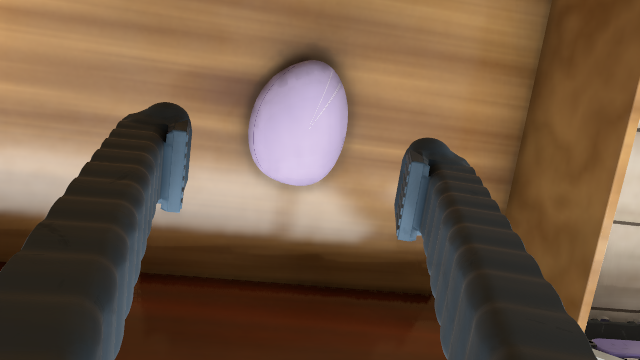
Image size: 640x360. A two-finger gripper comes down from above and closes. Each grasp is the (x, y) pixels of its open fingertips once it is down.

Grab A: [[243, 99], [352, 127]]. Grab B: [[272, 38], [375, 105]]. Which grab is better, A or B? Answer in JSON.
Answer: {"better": "A", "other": "slips"}

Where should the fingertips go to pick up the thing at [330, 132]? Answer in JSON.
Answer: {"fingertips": [[235, 107], [356, 131]]}

